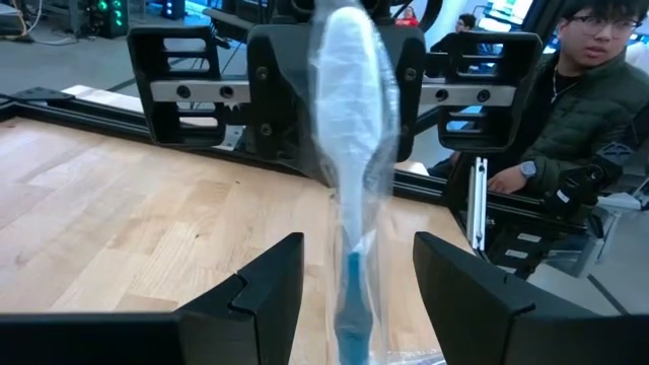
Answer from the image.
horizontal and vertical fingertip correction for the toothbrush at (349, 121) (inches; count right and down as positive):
[+0, -2]
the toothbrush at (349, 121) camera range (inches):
3
